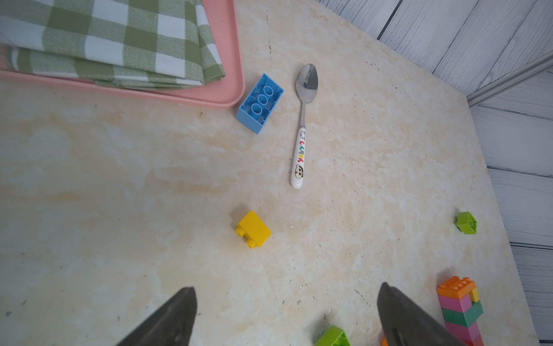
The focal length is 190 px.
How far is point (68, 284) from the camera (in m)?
0.140
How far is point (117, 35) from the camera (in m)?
0.176
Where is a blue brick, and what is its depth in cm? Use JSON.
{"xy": [254, 112], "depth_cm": 22.1}
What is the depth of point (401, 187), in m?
0.359
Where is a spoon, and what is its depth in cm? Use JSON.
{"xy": [308, 81], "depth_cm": 28.6}
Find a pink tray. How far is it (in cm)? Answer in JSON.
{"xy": [221, 92], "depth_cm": 23.0}
